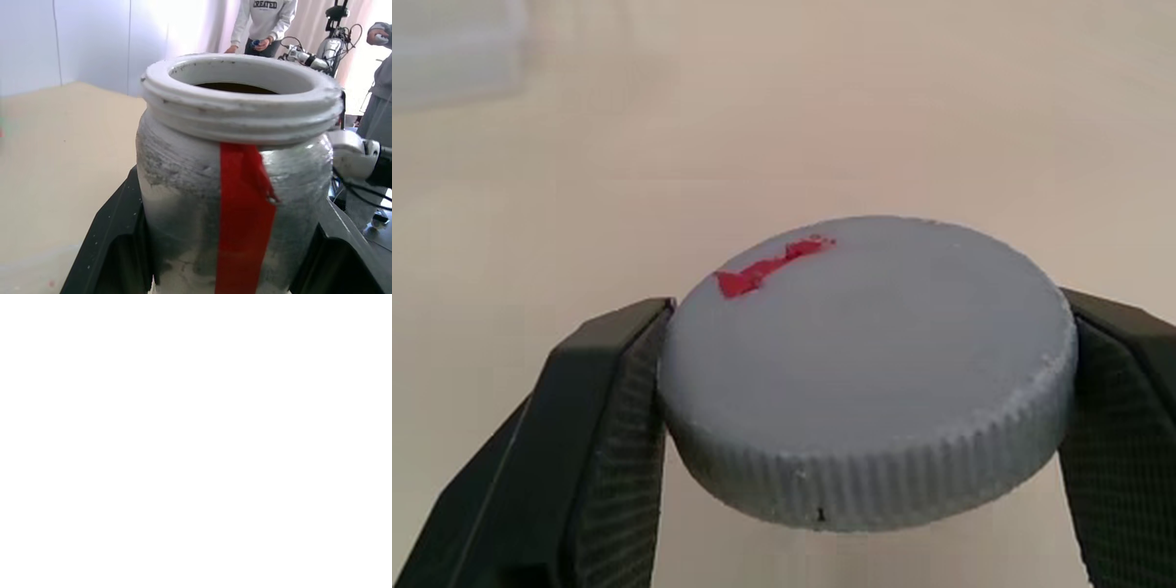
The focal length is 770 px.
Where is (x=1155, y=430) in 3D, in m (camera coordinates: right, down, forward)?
(0.033, 0.012, 0.068)

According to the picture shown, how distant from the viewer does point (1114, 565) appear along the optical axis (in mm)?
77

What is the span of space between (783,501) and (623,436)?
17mm

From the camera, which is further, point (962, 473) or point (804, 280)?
point (804, 280)

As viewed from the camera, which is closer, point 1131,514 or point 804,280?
point 1131,514

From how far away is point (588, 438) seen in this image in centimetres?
6.7

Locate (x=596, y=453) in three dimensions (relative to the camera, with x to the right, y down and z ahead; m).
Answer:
(-0.016, 0.014, 0.067)

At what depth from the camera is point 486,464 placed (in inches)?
2.73

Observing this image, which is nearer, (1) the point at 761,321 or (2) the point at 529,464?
(2) the point at 529,464

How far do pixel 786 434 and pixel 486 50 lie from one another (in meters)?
0.192

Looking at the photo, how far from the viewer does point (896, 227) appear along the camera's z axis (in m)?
0.107

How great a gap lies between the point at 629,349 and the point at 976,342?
3.7 centimetres

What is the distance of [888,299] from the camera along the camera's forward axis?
93 millimetres

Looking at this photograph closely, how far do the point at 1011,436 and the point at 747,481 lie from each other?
26mm

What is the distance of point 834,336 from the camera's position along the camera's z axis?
88 millimetres

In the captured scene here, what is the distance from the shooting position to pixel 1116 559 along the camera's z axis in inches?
3.00

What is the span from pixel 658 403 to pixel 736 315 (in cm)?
1.4

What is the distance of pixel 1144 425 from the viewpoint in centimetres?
7.0

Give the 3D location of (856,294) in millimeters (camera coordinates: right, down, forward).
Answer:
(9, 0, 95)

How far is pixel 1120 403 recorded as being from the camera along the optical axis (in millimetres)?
75
